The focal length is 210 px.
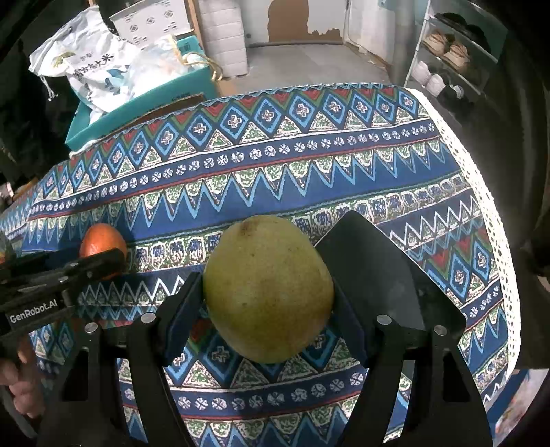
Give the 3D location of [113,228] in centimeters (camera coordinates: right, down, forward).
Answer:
(-12.9, 0.5, 14.6)

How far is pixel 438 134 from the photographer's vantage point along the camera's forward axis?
0.566 feet

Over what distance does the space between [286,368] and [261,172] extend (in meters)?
0.162

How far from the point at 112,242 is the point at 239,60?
3.415 feet

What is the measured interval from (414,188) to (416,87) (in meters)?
0.856

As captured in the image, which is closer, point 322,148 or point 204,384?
point 204,384

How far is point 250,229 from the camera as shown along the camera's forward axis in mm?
97

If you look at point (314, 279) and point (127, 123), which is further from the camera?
point (127, 123)

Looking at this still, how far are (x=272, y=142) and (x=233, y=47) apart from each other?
925 mm

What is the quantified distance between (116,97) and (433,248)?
1.955ft

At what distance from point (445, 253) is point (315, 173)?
14.5cm

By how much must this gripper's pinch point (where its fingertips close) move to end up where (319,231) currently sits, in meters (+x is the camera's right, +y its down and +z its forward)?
(0.041, -0.030, 0.036)

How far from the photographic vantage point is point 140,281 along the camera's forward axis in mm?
156

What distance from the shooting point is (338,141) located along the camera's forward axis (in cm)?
19.2

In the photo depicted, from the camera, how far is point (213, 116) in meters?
0.198

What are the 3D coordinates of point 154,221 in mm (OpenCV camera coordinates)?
(-103, -1, 177)

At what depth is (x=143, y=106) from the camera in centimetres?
31.1

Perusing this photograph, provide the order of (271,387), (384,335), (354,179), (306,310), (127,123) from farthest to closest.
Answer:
(127,123), (354,179), (271,387), (306,310), (384,335)

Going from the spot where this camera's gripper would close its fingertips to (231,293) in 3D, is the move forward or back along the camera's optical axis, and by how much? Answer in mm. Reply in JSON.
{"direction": "back", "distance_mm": 39}

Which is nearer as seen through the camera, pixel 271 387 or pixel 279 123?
pixel 271 387

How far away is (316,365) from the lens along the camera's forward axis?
123 mm

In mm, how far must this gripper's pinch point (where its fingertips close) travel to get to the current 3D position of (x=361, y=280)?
69

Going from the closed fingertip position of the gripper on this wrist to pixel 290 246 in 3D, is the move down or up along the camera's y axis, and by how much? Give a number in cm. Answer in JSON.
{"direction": "up", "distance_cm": 2.6}

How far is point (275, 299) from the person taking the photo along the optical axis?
0.086 m

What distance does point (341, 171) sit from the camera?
0.183 meters

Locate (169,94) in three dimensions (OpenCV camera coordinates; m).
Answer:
(-0.182, -0.241, 0.317)

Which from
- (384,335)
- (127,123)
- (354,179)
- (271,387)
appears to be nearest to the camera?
(384,335)
